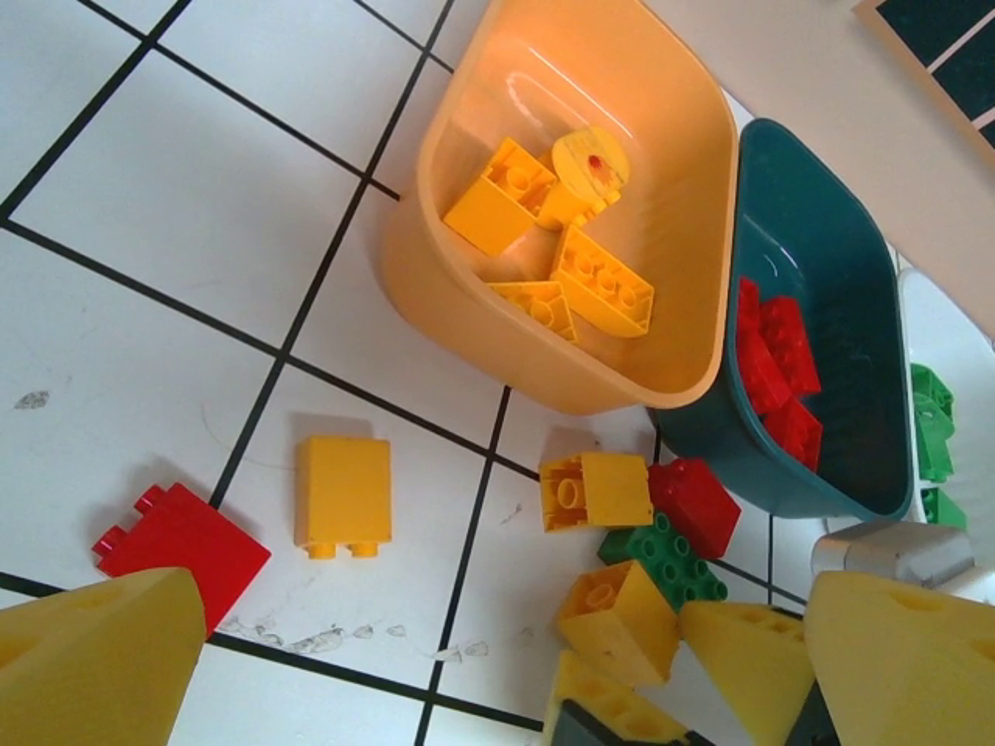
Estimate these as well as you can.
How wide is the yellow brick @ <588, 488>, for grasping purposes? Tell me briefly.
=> Just about 32 millimeters.
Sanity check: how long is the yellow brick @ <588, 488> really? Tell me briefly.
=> I'd guess 48 millimeters.
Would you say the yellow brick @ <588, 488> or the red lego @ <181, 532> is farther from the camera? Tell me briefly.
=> My answer is the yellow brick.
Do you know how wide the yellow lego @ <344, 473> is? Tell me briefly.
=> Probably around 33 millimeters.
